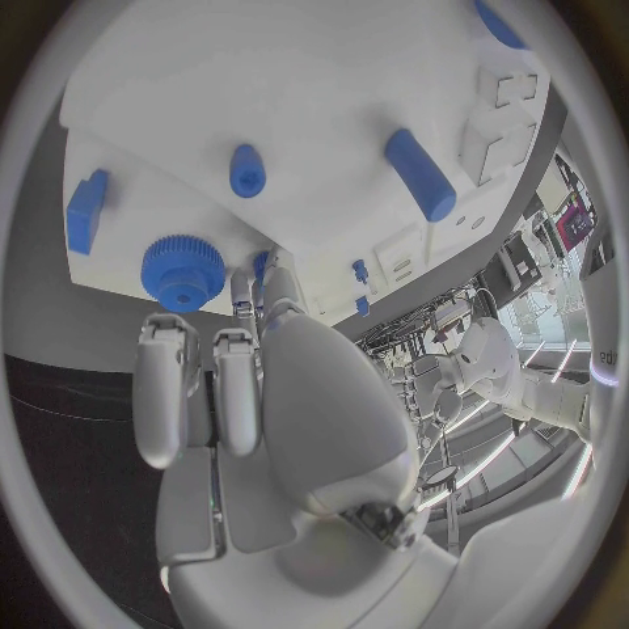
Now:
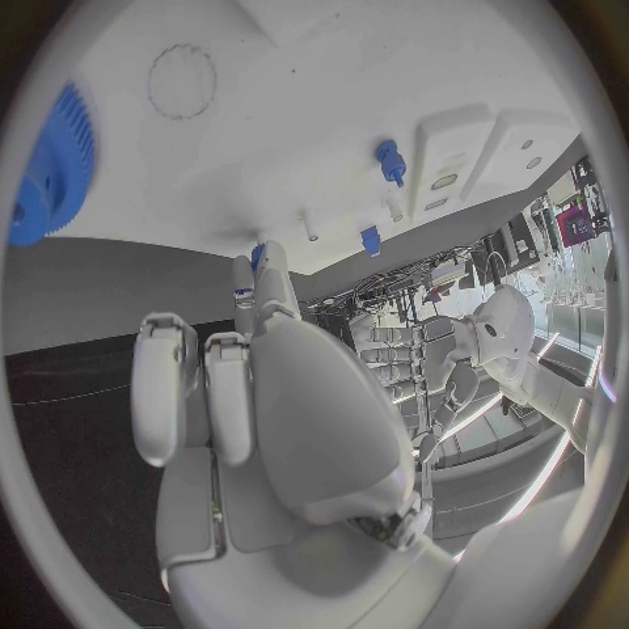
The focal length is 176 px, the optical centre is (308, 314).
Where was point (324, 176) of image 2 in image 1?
[325, 279]
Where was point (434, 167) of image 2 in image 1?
[389, 260]
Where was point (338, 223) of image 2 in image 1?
[338, 298]
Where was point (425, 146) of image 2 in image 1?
[378, 255]
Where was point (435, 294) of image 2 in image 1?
[442, 333]
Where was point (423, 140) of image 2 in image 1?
[377, 252]
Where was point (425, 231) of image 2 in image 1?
[410, 287]
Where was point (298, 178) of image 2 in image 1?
[311, 282]
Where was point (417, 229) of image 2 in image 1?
[402, 288]
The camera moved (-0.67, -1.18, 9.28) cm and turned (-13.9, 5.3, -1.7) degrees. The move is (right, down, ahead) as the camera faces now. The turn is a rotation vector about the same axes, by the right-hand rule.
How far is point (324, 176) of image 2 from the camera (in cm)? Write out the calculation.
Same point in image 1: (325, 279)
Lens distortion: too large to triangulate
Estimated depth ≈ 9.4 cm
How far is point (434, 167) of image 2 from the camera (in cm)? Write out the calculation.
Same point in image 1: (389, 260)
Lens distortion: too large to triangulate
Estimated depth ≈ 8.6 cm
